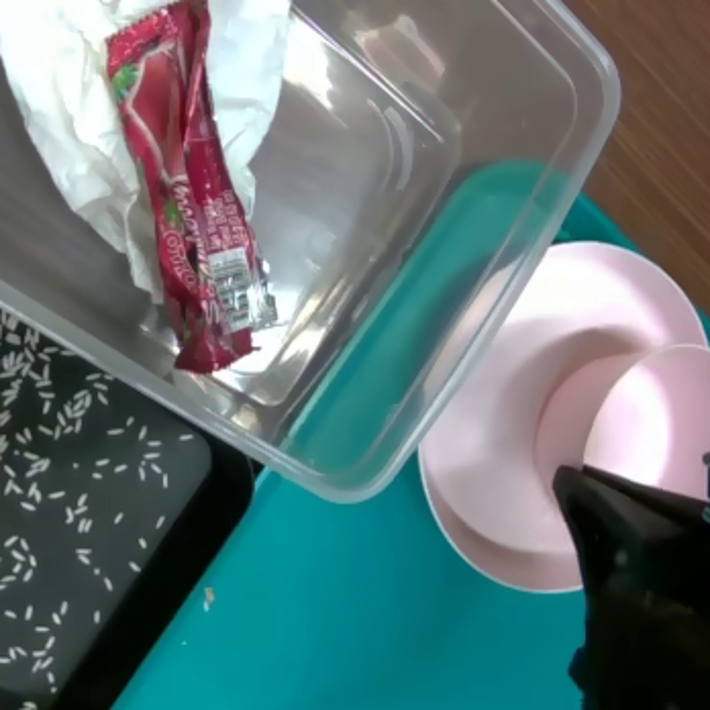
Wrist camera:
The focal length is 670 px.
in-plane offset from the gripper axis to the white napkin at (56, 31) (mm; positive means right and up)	(-79, 77)
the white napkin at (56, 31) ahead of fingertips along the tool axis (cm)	19.6
